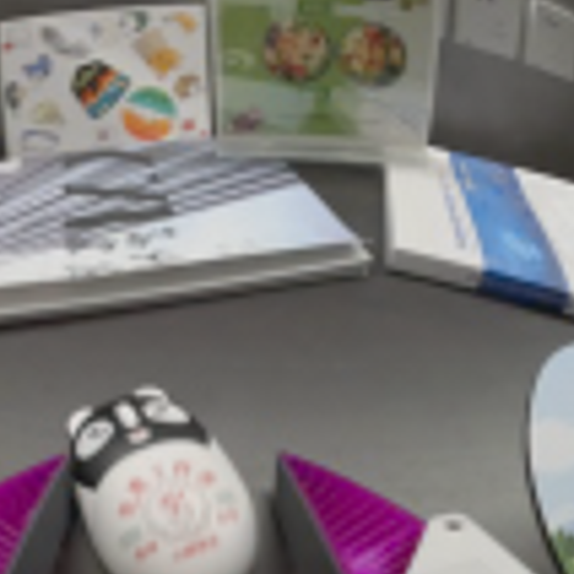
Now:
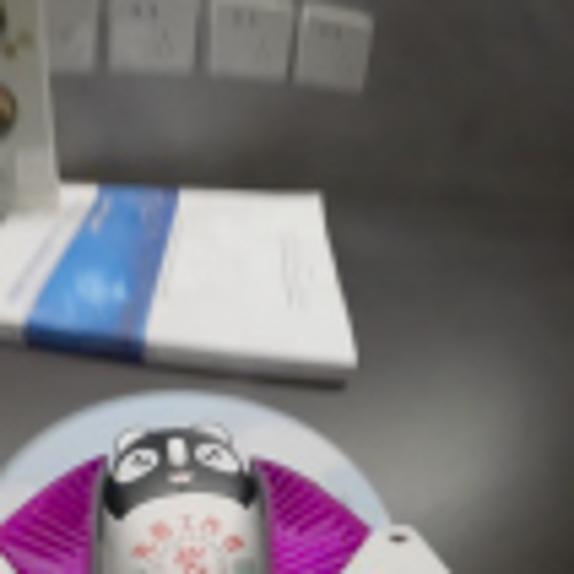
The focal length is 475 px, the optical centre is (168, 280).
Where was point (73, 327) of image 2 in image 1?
[520, 277]
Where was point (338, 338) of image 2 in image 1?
out of view
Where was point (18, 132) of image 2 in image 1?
[402, 83]
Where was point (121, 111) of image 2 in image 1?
[459, 82]
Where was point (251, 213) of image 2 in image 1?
[568, 196]
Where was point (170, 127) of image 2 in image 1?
[494, 105]
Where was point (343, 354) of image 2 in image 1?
out of view
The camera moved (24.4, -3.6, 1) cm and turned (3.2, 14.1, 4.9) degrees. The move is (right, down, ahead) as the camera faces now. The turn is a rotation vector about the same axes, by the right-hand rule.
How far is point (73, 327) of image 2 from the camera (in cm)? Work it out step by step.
In image 1: (520, 277)
Lens distortion: too large to triangulate
Depth by eye ≈ 31.2 cm
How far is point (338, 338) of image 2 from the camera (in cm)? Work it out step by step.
In image 1: out of view, so can't triangulate
Depth by eye ≈ 31.5 cm
